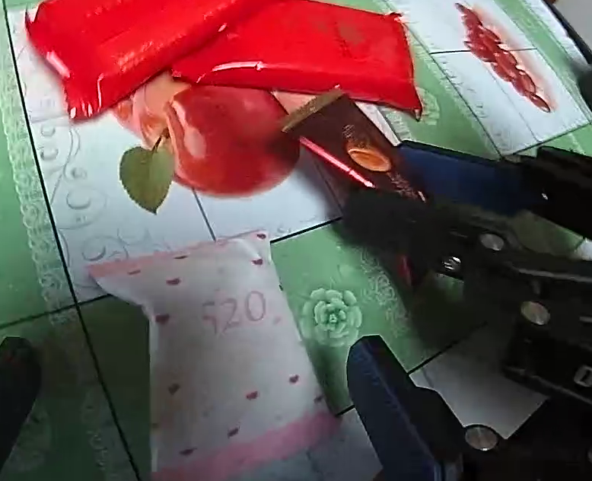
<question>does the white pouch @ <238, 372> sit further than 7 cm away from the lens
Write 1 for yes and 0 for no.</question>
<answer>1</answer>
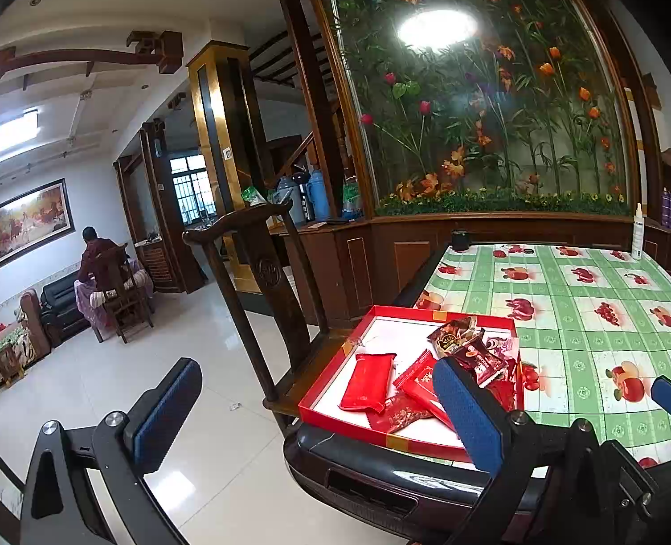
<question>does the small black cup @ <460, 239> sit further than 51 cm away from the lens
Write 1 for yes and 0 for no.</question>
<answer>1</answer>
